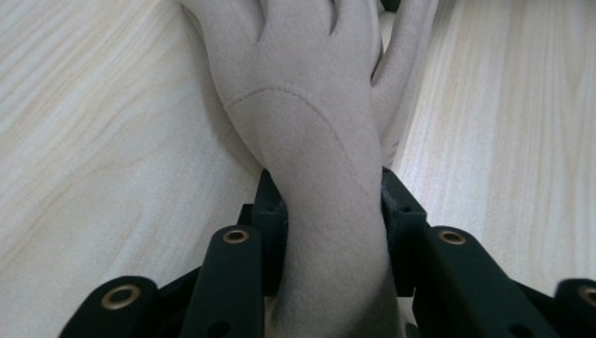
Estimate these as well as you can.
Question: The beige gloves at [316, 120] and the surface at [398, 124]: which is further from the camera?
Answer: The surface at [398, 124] is the more distant one.

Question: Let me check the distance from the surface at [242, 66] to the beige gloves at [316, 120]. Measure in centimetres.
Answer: Approximately 3.1 cm.

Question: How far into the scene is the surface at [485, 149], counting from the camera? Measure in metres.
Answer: That's 0.139 m.

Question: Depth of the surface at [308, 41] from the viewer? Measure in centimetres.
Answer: Looks like 9.5 cm.

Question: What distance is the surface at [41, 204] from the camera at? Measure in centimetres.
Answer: Depth: 10.5 cm.

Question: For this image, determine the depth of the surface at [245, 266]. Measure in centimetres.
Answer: The surface at [245, 266] sits about 6.1 cm away.

